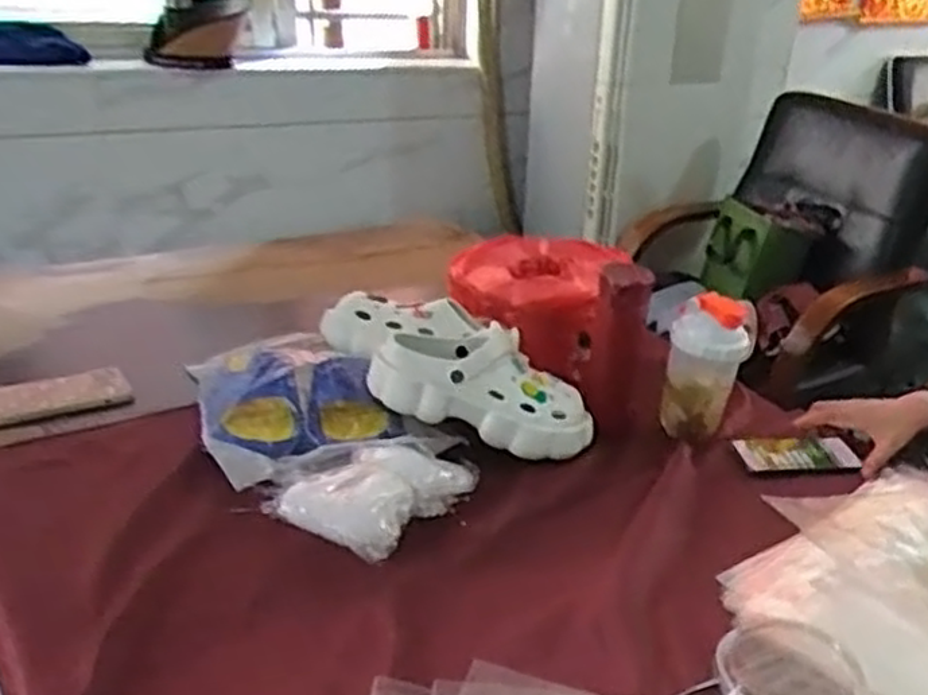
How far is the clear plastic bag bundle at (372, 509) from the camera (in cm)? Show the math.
Endpoints: (275, 480), (478, 480)
Actual span ~ 21.5 cm
Apparent span = 478 - 275 = 203 px
Focal length ~ 920 px
Depth = focal length * actual span / apparent span = 920 * 21.5 / 203 = 97.4 cm
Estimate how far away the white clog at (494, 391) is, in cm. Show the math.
Endpoints: (376, 349), (594, 431)
Actual span ~ 28.2 cm
Apparent span = sqrt((594 - 376)**2 + (431 - 349)**2) = 233 px
Depth = focal length * actual span / apparent span = 920 * 28.2 / 233 = 111.3 cm
